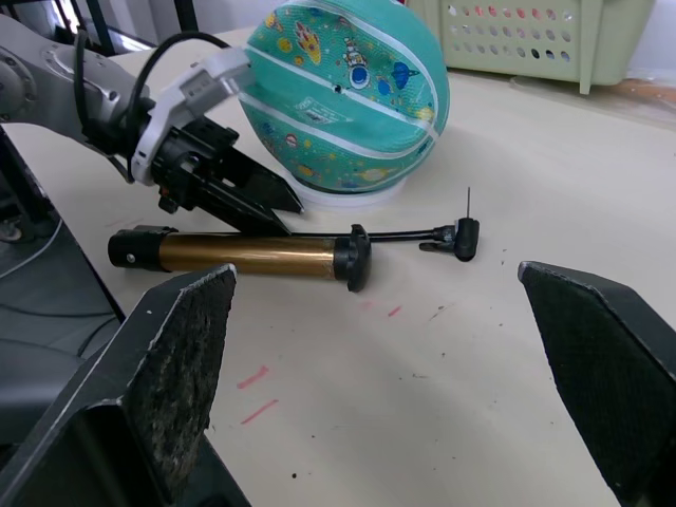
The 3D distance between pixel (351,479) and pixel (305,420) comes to 1.5 in.
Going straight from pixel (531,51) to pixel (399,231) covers 14.4 in.
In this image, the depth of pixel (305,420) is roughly 8.7 in.
